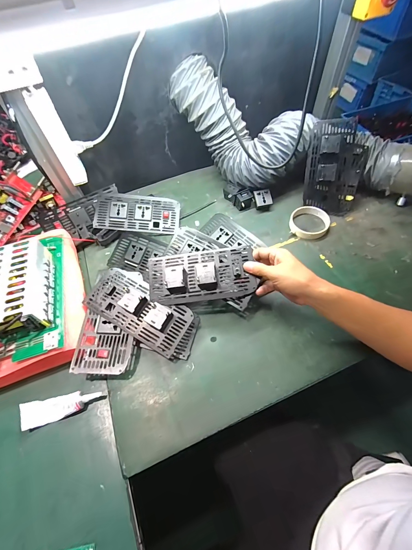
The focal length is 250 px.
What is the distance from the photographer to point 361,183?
0.594m

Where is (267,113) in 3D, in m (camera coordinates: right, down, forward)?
(0.164, -0.428, 0.675)

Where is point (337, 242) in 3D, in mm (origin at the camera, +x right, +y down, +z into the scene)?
(285, -71, 550)

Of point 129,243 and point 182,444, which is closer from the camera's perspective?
point 182,444

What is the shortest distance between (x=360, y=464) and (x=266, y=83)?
83.8 cm

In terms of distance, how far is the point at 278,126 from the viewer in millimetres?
542

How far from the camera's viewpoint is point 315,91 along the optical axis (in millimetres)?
681

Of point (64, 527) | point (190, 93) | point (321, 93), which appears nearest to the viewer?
point (64, 527)

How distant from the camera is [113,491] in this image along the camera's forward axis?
35.1cm

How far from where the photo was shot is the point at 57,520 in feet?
1.097

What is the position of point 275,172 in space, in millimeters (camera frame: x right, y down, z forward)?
(156, -229, 569)

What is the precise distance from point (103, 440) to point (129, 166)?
23.65 inches

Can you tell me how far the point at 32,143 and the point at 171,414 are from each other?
0.549m

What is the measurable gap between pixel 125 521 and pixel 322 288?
0.415m

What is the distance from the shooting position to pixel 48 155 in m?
0.512

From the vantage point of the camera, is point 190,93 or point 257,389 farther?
point 190,93

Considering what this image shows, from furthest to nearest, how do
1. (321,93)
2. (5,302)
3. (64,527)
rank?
(321,93)
(5,302)
(64,527)

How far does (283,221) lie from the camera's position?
58.8 cm

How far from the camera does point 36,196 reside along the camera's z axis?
59.4 centimetres

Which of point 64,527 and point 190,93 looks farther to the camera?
point 190,93

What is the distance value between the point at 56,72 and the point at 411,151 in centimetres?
71.0

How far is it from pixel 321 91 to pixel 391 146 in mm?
247

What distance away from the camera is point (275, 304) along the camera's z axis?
484 millimetres
